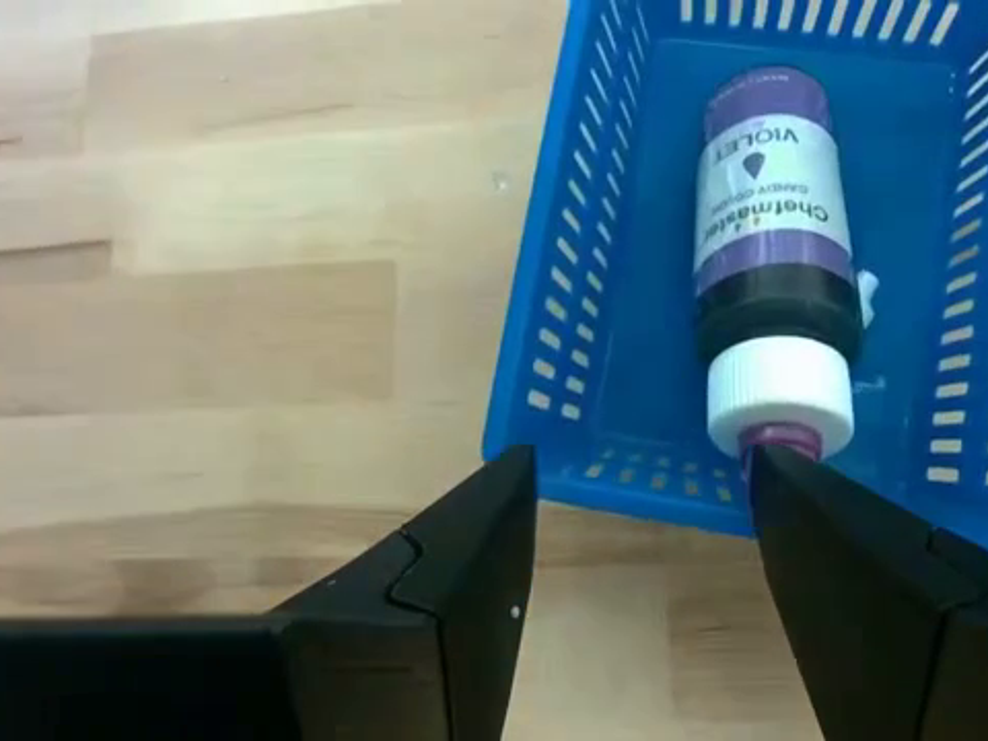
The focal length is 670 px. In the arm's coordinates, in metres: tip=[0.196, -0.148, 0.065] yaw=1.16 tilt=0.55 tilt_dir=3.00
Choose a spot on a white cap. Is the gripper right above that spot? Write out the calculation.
White cap: pixel (779, 377)
Spot straight below the gripper: (666, 485)
Gap right in the picture ~ 0.022 m
Gap up in the picture ~ 0.019 m
Picture right, in the arm's axes = (cos(yaw), sin(yaw)) = (cos(1.16), sin(1.16)) = (0.399, 0.917)
Picture up, in the arm's axes = (-sin(yaw), cos(yaw)) = (-0.917, 0.399)
Move = gap right * picture right + gap up * picture up = 0.022 * (0.399, 0.917) + 0.019 * (-0.917, 0.399) = (-0.009, 0.028) m
Goal = tip + move = (0.196, -0.148) + (-0.009, 0.028) = (0.187, -0.120) m
Distance to move = sqrt((-0.009)**2 + 0.028**2) = 0.029 m
Lined up (within 0.02 m)? 0.029 >= 0.02, so no
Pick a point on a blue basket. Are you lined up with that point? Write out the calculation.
Blue basket: pixel (972, 83)
Spot straight below the gripper: (666, 485)
Gap right in the picture ~ 0.087 m
Gap up in the picture ~ 0.112 m
Picture right, in the arm's axes = (cos(yaw), sin(yaw)) = (cos(1.16), sin(1.16)) = (0.399, 0.917)
Picture up, in the arm's axes = (-sin(yaw), cos(yaw)) = (-0.917, 0.399)
Move = gap right * picture right + gap up * picture up = 0.087 * (0.399, 0.917) + 0.112 * (-0.917, 0.399) = (-0.068, 0.124) m
Goal = tip + move = (0.196, -0.148) + (-0.068, 0.124) = (0.128, -0.024) m
Distance to move = sqrt((-0.068)**2 + 0.124**2) = 0.141 m
Lined up (within 0.02 m)? 0.141 >= 0.02, so no
